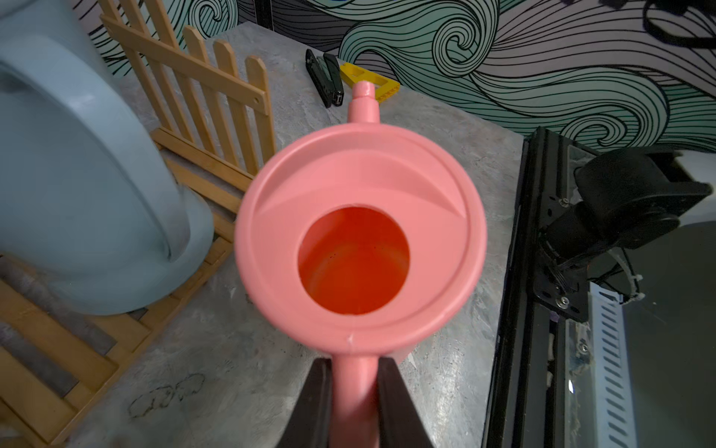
more distant: the spot at (118, 24) or the spot at (296, 77)	The spot at (296, 77)
more distant: the spot at (241, 30) or the spot at (593, 150)	The spot at (241, 30)
more distant: the spot at (335, 354) or the spot at (385, 225)	The spot at (385, 225)
the spot at (244, 425) distance from lens	0.218 m
distance from the spot at (118, 24) to the spot at (335, 354)	0.398 m
the spot at (244, 425) / the spot at (241, 30) distance	0.755 m
